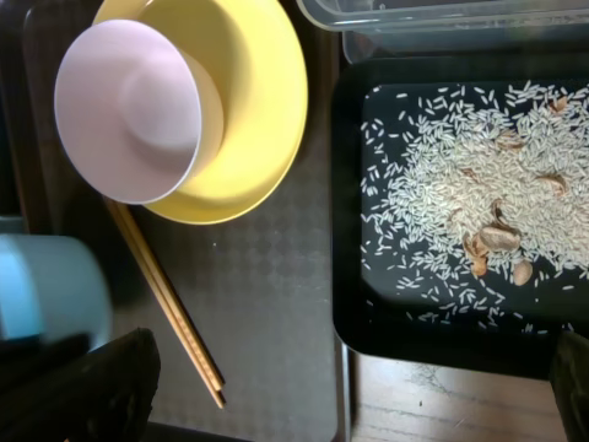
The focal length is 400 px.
<question>How far would my fingertips travel in a straight line to get to the light blue bowl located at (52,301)?
1) 31.2 inches 2) 11.3 inches 3) 52.0 inches 4) 18.7 inches</question>
<answer>2</answer>
<question>Would you say the plate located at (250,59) is left or right of the gripper?
1) left 2) right</question>
<answer>1</answer>
